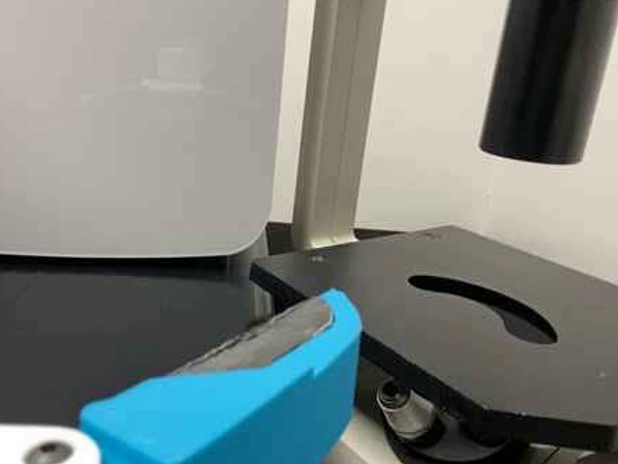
**Would the spot at [153, 167] be more than 20 cm from the camera in this shot? Answer yes or no.**
Yes.

**Now find how far the spot at [524, 403] is from the spot at [153, 167]. I need it in centimetres.**
Roughly 25.4 cm.

**Estimate the real-world distance between the spot at [483, 225] and the spot at [169, 99]. I need it in centimetres.**
Roughly 74.7 cm.

